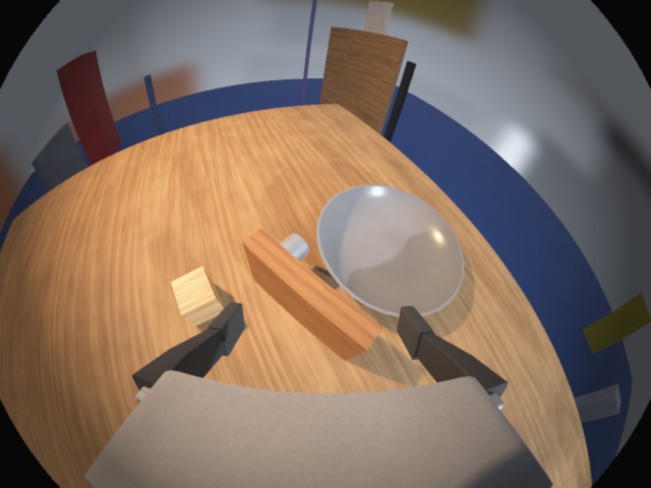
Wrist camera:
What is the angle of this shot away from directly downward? 36°
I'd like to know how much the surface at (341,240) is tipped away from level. 30°
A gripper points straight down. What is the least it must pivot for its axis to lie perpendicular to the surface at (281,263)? 0°
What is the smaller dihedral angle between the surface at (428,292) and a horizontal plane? 37°
